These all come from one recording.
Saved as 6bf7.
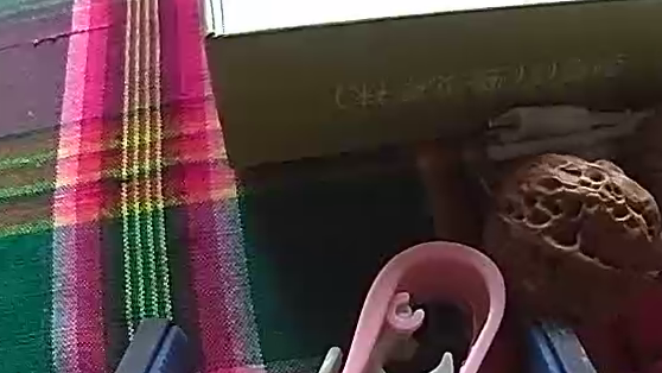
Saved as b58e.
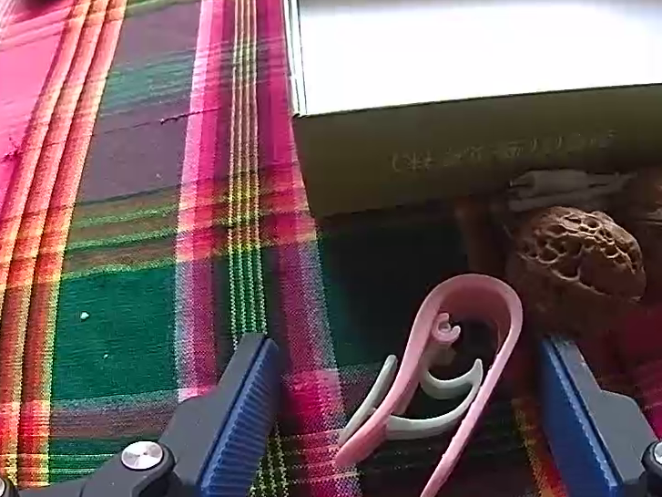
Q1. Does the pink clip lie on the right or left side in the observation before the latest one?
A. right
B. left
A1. A

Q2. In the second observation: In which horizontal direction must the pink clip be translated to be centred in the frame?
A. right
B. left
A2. B

